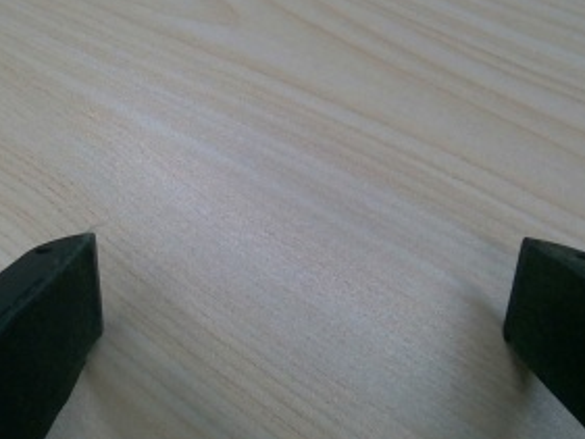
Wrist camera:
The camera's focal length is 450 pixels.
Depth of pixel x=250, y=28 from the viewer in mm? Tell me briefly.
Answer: Somewhere near 144 millimetres.
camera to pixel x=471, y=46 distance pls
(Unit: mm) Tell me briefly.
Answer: 145 millimetres or so.
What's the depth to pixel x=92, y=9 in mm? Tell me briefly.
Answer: Estimated at 145 millimetres.
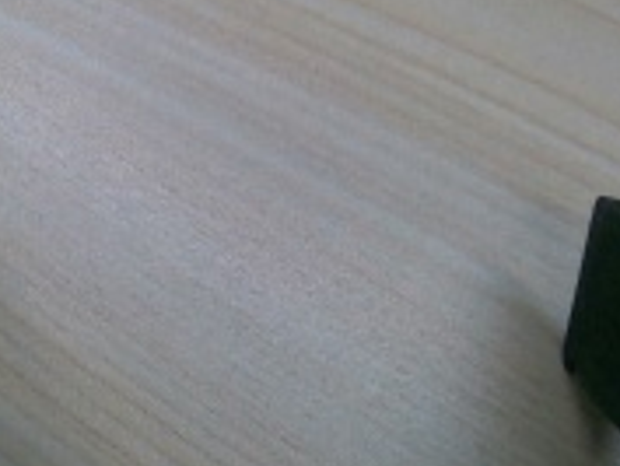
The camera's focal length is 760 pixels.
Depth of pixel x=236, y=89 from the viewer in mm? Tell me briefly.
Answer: Somewhere near 118 millimetres.
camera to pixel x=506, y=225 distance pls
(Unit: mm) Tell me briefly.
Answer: 117 millimetres or so.
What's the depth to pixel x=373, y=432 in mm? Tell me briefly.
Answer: Estimated at 101 millimetres.
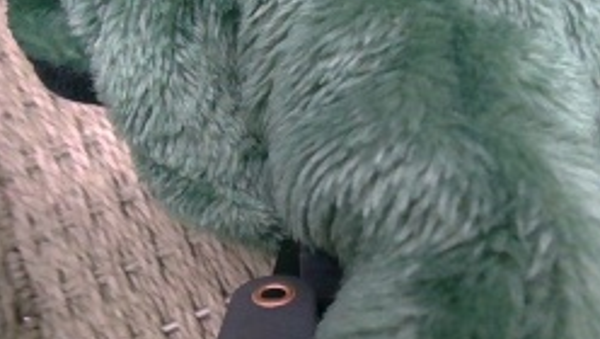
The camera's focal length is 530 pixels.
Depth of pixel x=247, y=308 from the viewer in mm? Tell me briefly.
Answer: Somewhere near 80 millimetres.
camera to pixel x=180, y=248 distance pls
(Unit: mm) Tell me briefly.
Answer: 188 millimetres or so.
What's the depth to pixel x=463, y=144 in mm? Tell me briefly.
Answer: Estimated at 64 millimetres.
